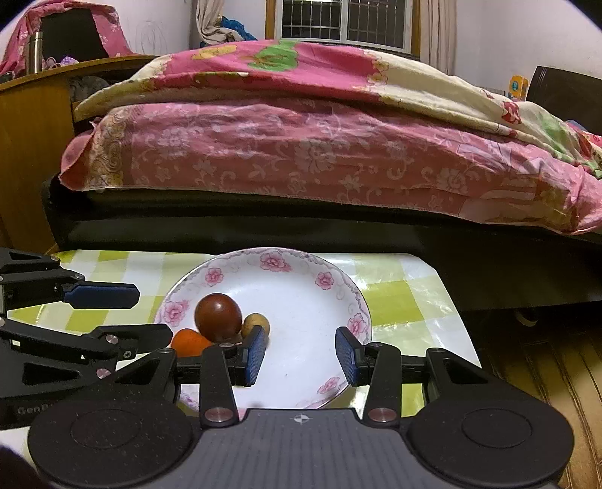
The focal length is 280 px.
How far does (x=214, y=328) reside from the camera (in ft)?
0.682

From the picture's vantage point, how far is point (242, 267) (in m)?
0.282

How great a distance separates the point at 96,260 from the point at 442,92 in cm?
51.8

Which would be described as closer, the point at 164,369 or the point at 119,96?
the point at 164,369

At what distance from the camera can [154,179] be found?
0.957 feet

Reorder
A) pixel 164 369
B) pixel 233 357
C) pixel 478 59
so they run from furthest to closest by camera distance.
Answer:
pixel 478 59 → pixel 233 357 → pixel 164 369

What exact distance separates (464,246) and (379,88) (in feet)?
0.764

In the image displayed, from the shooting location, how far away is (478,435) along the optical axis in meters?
0.040

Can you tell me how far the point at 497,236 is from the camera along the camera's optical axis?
0.308m

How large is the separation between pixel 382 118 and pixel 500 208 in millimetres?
189

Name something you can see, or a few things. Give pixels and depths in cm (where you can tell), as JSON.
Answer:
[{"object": "small tan round fruit", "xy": [254, 321]}, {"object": "pink flowered cover", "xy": [301, 150], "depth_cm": 27.4}, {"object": "dark red round fruit", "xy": [218, 316], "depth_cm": 20.9}, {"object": "orange round fruit", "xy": [189, 341], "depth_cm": 19.0}]

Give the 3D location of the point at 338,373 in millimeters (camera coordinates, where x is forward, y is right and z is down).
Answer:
(194, 26, 80)

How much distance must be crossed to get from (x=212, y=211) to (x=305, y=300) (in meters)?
0.150

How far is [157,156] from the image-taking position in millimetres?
276

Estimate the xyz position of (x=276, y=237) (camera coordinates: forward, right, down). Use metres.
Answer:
(0.317, -0.031, -0.031)

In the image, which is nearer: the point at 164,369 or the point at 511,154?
the point at 164,369

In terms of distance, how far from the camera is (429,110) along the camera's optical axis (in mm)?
269

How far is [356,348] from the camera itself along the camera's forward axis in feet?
0.354
